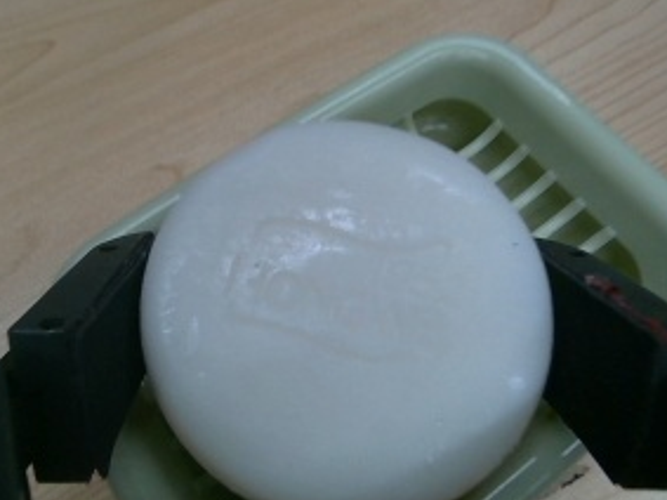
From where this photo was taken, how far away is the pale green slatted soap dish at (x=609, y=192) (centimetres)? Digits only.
11.4

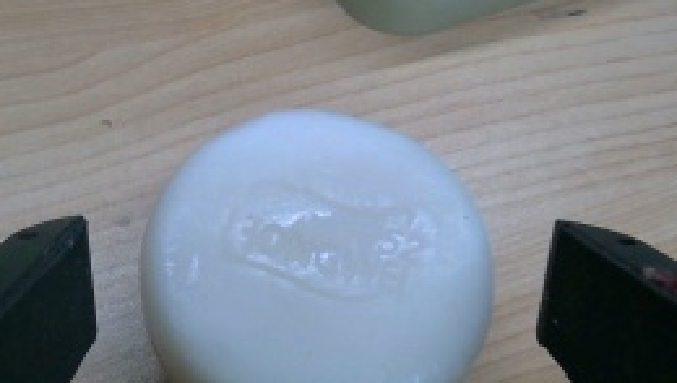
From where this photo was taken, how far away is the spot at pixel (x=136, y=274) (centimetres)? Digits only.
12.5

